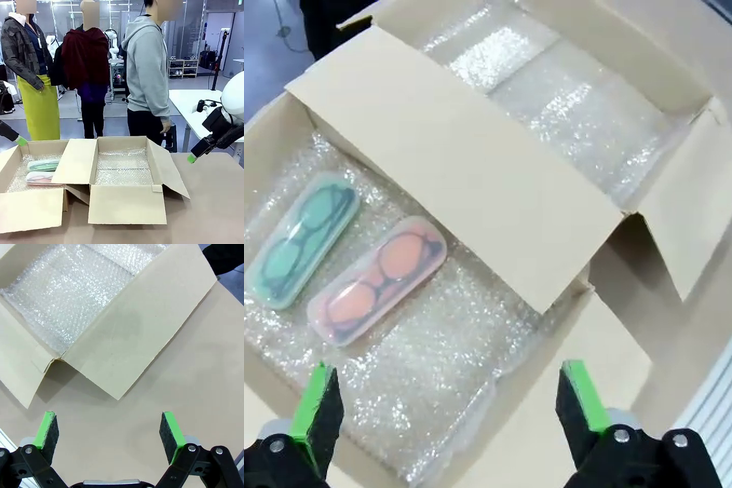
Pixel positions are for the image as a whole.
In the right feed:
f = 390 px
(1) Give me the width of the pale pink eyeglass case seen at column 377, row 280, please.
Options: 4.1 cm | 6.7 cm
Solution: 6.7 cm
(2) Along the viewing direction, how far away is the pale pink eyeglass case seen at column 377, row 280?
Options: 25.5 cm | 72.0 cm | 42.8 cm | 15.2 cm
Solution: 42.8 cm
(3) What is the direct line distance between the mint green eyeglass case seen at column 301, row 242 and the pale pink eyeglass case seen at column 377, row 280?
Options: 17.8 cm | 9.4 cm
Solution: 9.4 cm
(4) How long does the mint green eyeglass case seen at column 301, row 242 measure from end to end?
Options: 9.0 cm | 17.2 cm
Solution: 17.2 cm
(5) What's the distance from my viewpoint to the mint green eyeglass case seen at column 301, row 242?
Options: 41.5 cm | 29.5 cm
Solution: 41.5 cm
